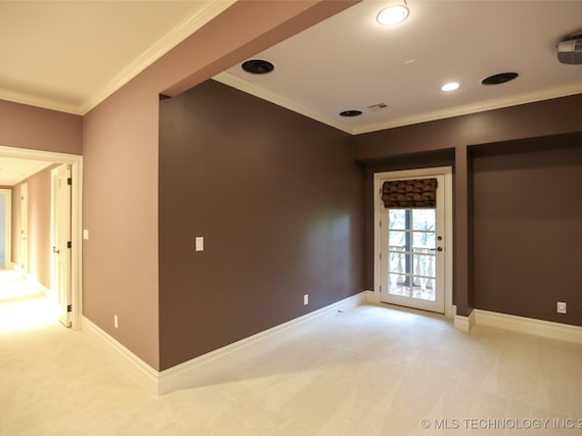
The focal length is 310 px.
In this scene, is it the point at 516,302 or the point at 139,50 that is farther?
the point at 516,302

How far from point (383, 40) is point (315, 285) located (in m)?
2.80

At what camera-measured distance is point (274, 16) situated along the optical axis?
5.15 feet

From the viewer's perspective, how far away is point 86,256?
362 cm

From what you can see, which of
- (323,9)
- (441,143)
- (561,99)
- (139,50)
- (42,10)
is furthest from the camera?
(441,143)

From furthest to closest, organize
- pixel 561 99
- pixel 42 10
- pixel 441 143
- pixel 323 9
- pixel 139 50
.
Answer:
1. pixel 441 143
2. pixel 561 99
3. pixel 139 50
4. pixel 42 10
5. pixel 323 9

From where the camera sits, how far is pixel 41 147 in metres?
3.35

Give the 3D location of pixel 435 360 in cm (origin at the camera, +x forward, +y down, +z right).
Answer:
(307, 140, 141)

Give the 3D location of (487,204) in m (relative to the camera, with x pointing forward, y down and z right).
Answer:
(4.15, -0.17, 2.57)

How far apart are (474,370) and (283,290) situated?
1.96 metres

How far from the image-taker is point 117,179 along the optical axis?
9.82 ft

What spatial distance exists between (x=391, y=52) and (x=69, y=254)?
4.20 m

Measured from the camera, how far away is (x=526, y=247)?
3916 millimetres

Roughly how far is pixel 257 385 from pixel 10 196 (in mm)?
9808

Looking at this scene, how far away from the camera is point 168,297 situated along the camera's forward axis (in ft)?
8.15

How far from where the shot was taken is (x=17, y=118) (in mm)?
3194

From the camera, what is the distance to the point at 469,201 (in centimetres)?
408

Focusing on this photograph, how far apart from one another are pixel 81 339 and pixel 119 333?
3.04ft

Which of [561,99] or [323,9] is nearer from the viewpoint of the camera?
[323,9]

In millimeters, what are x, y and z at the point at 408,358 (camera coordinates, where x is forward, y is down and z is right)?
(3106, 1402, 1164)

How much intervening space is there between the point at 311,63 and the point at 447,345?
3244 mm

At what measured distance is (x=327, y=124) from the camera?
427 cm

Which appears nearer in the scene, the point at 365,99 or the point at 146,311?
the point at 146,311
